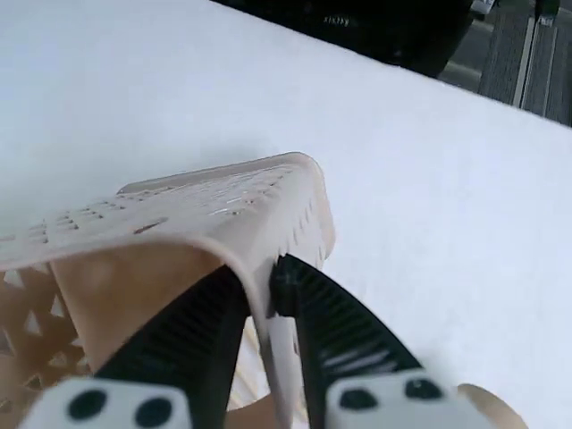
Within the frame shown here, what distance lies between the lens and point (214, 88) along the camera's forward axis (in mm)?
356

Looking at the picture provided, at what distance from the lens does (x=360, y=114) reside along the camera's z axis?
1.164 ft

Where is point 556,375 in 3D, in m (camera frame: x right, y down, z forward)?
(0.182, 0.112, 0.280)

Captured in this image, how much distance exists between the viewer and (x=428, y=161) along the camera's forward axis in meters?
0.340

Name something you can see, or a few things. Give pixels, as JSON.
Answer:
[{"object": "perforated beige basket", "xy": [206, 214]}]

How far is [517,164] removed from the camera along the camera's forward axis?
34.6cm

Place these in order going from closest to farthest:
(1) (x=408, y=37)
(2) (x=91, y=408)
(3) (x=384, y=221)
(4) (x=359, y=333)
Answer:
(2) (x=91, y=408) < (4) (x=359, y=333) < (3) (x=384, y=221) < (1) (x=408, y=37)

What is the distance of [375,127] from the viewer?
35.0cm

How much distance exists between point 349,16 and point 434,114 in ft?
1.139

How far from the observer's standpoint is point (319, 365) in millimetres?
86

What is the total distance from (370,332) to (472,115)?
0.325 m

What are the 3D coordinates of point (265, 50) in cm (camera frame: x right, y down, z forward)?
(-2.7, -15.4, 37.9)

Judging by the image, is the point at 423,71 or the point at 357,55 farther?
the point at 423,71

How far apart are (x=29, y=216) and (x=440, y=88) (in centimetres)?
35.8

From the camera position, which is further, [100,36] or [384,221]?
[100,36]

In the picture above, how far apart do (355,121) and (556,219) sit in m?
0.181

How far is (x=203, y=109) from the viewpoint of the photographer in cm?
34.6

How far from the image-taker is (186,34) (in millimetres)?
380
